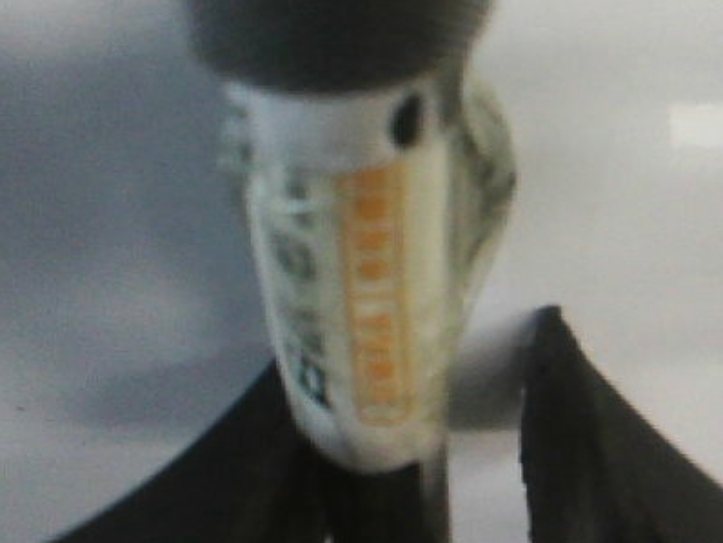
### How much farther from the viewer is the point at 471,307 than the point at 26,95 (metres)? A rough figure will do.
0.02

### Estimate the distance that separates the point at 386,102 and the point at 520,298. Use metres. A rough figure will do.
0.06

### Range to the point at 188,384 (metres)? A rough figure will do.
0.13

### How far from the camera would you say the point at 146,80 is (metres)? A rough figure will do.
0.09

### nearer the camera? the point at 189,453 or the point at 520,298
point at 189,453

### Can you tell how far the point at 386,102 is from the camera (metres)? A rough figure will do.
0.06

